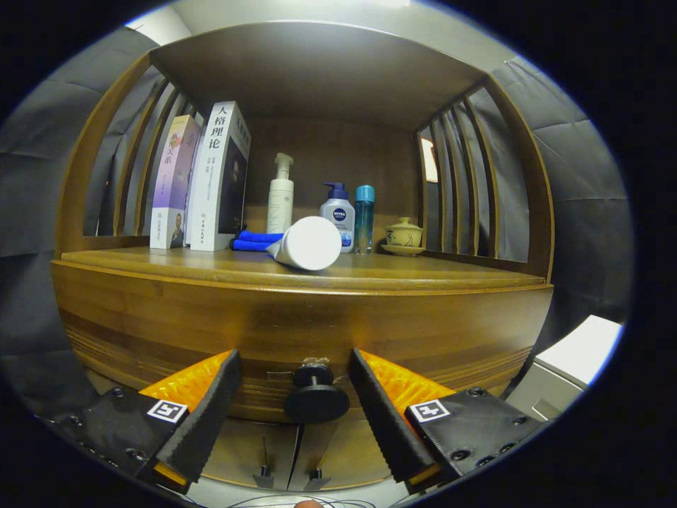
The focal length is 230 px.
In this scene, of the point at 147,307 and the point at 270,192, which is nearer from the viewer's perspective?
the point at 147,307

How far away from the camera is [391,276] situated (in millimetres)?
157

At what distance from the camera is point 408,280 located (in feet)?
0.49

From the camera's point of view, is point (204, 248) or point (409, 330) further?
point (204, 248)

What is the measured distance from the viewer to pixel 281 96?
1.212ft

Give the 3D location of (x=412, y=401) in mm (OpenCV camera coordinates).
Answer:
(37, 74, 80)

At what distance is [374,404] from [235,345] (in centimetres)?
9.5

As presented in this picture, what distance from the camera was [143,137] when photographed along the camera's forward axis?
0.707ft

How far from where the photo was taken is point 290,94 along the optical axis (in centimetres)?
36.5

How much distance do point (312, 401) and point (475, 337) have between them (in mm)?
146

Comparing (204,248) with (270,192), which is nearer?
(204,248)

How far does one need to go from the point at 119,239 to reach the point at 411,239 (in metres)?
0.48

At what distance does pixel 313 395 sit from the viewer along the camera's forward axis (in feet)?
0.34

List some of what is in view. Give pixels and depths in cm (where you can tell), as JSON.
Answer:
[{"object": "slatted wooden hutch", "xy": [309, 70]}, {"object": "folded blue cloth", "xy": [257, 238], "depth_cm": 30.6}, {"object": "white tube", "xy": [305, 243], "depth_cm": 14.8}, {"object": "small lidded teacup", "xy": [403, 233], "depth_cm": 42.4}, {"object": "countertop", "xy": [407, 271]}, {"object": "wooden cabinet", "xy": [295, 324], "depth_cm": 13.3}]

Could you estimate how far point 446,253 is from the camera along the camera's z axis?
0.42 metres

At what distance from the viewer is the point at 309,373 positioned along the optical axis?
0.418 feet

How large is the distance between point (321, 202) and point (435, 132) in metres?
0.33

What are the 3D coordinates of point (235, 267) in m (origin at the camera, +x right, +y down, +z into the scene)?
(-0.069, 0.010, 0.144)
